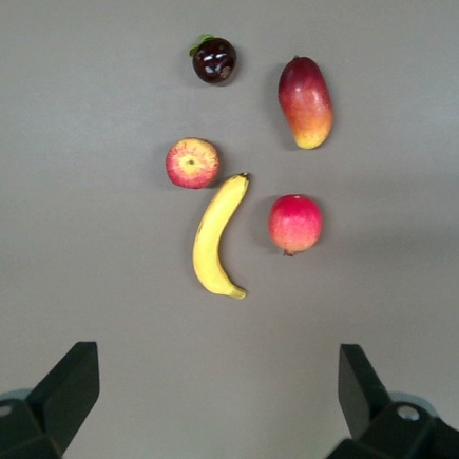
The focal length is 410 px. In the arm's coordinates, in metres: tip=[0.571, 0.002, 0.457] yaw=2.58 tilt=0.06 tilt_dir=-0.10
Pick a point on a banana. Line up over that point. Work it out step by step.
Banana: pixel (211, 273)
Spot straight below the gripper: (252, 216)
Error right in the picture ~ -0.061 m
Error up in the picture ~ -0.081 m
Picture right, in the arm's axes = (cos(yaw), sin(yaw)) = (cos(2.58), sin(2.58)) = (-0.846, 0.533)
Picture up, in the arm's axes = (-sin(yaw), cos(yaw)) = (-0.533, -0.846)
Move = error right * picture right + error up * picture up = -0.061 * (-0.846, 0.533) + (-0.081) * (-0.533, -0.846) = (0.095, 0.036) m
New position = tip + move = (0.571, 0.002) + (0.095, 0.036) = (0.666, 0.038) m
Length of the move = sqrt(0.095**2 + 0.036**2) = 0.102 m
Already lined up (within 0.02 m)? 0.102 >= 0.02, so no
